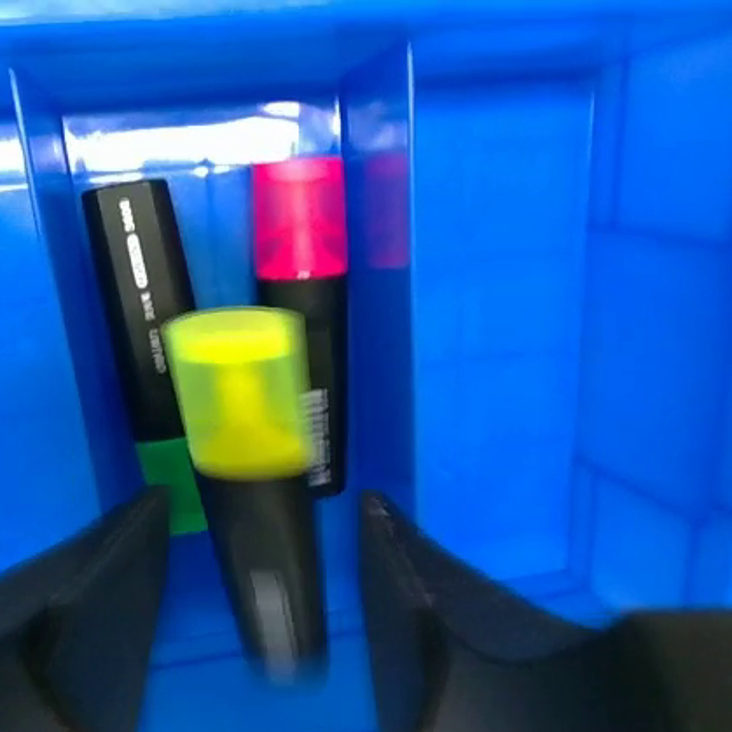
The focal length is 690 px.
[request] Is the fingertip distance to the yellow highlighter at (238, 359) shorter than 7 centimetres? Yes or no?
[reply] Yes.
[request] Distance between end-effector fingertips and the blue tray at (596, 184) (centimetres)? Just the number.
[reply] 15.5
